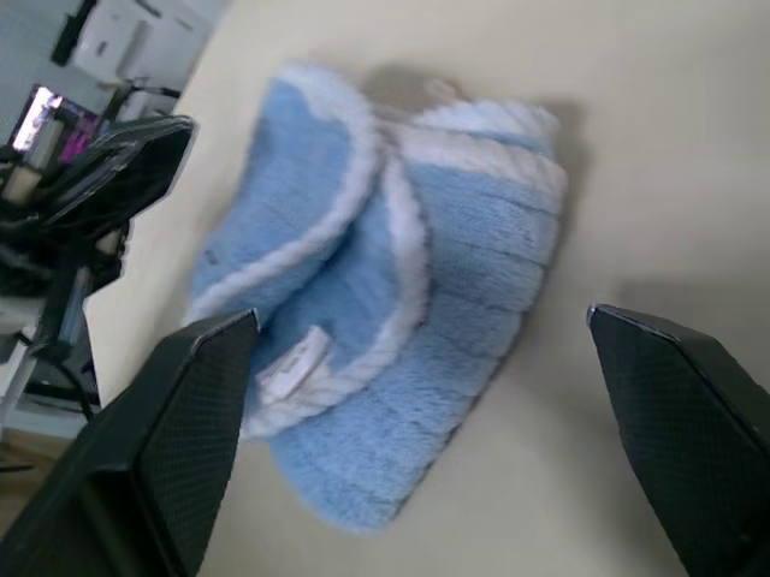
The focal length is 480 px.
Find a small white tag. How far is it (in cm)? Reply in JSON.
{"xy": [286, 373], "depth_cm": 13.5}
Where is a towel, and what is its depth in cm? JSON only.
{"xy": [386, 243], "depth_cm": 12.7}
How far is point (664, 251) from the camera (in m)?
0.098
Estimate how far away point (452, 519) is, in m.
0.112
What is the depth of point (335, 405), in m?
0.133
